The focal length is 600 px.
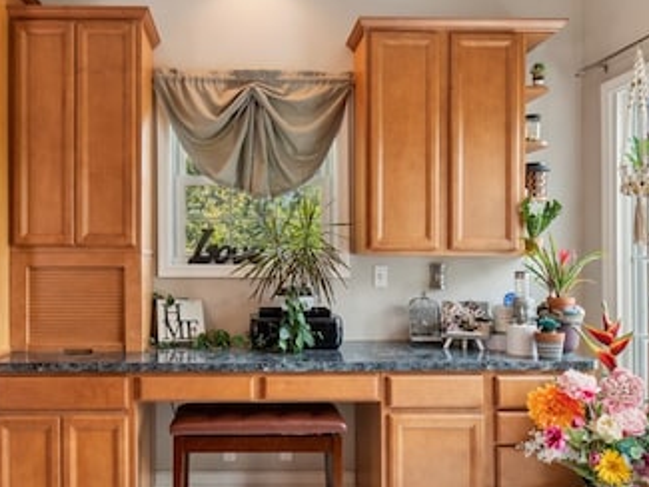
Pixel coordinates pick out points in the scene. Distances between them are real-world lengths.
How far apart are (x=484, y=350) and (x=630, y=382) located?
0.71m

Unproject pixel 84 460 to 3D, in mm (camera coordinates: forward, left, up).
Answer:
(2604, 1092, -982)

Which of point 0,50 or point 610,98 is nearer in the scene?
point 0,50

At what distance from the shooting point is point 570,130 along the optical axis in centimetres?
362

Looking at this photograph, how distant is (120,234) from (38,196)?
1.45 ft

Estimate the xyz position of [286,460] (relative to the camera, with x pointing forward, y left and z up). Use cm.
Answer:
(338, 23, -122)

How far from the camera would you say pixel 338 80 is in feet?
11.0

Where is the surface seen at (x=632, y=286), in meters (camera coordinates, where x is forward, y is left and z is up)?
(3.32, -1.56, -0.22)

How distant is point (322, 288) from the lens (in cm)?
327

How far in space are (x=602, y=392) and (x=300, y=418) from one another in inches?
49.9

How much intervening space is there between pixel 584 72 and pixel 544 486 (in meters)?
2.21

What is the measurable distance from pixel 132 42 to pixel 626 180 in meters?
2.33

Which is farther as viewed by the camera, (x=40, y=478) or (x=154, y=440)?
(x=154, y=440)

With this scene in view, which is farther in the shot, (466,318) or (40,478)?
(466,318)

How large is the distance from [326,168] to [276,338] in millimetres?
1015

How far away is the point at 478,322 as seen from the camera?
3.39 meters

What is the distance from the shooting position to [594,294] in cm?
349

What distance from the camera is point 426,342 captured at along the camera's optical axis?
338 cm

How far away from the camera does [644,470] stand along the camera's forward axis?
259 centimetres

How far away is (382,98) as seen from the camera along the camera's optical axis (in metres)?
3.10

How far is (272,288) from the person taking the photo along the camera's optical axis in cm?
334
